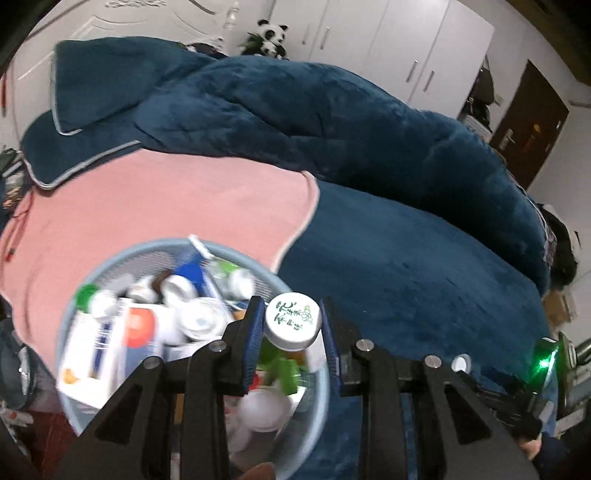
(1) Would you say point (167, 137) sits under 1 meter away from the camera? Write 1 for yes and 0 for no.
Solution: 1
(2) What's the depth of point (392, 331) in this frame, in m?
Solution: 0.291 meters or so.
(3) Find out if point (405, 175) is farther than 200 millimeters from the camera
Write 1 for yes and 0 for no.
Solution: 1
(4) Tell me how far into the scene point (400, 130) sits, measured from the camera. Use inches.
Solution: It's about 18.0 inches away.
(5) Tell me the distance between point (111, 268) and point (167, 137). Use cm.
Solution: That's roughly 43.5 centimeters.
